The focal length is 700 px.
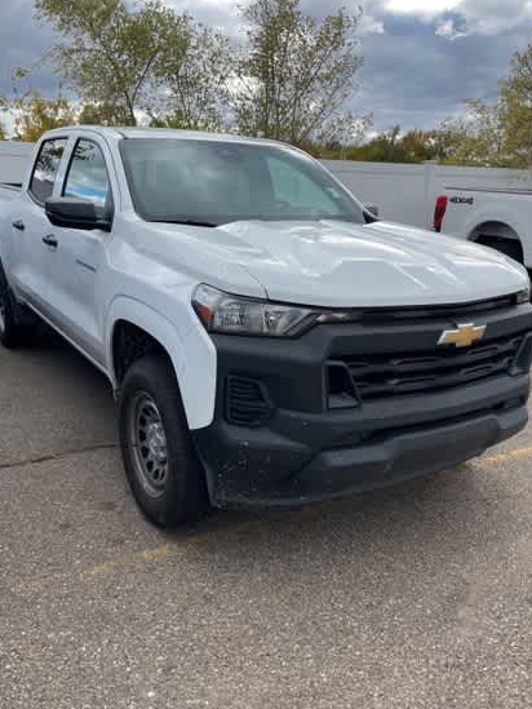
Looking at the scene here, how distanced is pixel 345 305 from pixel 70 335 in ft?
7.94

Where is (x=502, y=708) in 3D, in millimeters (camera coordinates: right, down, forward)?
(759, 1134, 2238)

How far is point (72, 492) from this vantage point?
361 centimetres

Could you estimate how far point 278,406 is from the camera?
2616 mm

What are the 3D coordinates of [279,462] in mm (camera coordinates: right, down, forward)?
(51, 407, 2616)

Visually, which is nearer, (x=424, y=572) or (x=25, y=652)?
(x=25, y=652)

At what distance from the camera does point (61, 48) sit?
18.7 metres

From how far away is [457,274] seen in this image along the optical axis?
9.96 ft

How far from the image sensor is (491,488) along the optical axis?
3798 millimetres

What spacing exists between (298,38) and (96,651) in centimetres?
1740

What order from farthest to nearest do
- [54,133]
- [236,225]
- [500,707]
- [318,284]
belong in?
[54,133]
[236,225]
[318,284]
[500,707]

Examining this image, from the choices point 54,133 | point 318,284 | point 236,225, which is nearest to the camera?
point 318,284

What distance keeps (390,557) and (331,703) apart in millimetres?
961

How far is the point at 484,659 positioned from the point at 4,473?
8.66 ft

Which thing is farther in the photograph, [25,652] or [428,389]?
[428,389]

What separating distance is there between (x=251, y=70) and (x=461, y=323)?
1641cm

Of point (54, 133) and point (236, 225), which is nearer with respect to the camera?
point (236, 225)

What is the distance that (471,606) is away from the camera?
9.06 feet

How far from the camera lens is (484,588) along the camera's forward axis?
2885mm

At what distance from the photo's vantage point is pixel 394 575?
2963mm

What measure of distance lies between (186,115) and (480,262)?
16902 mm

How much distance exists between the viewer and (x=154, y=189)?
3714 millimetres

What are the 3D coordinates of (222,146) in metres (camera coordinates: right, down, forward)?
(-0.27, -1.28, 4.30)
